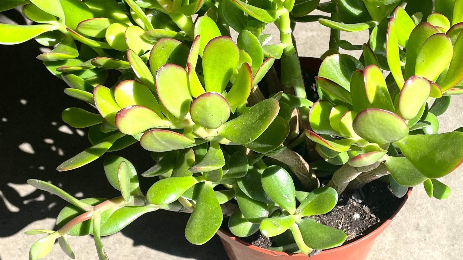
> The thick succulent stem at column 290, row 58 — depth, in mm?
800mm
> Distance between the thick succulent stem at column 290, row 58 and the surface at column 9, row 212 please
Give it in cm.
50.1cm
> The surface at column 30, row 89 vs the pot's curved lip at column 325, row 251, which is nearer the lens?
the pot's curved lip at column 325, row 251
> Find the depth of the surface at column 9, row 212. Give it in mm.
1114mm
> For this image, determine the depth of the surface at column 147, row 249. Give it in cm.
108.9cm
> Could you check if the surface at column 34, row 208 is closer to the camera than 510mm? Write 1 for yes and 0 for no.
0
